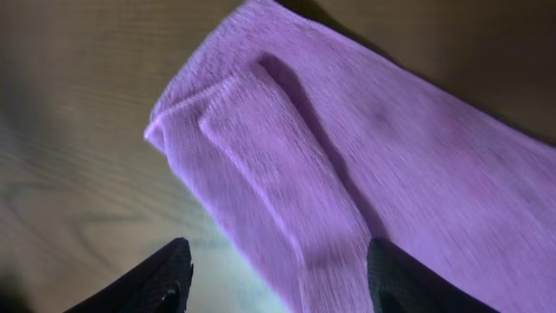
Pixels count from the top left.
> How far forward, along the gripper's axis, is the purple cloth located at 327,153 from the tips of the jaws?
0.083 metres
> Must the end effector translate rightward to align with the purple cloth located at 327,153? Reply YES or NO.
YES
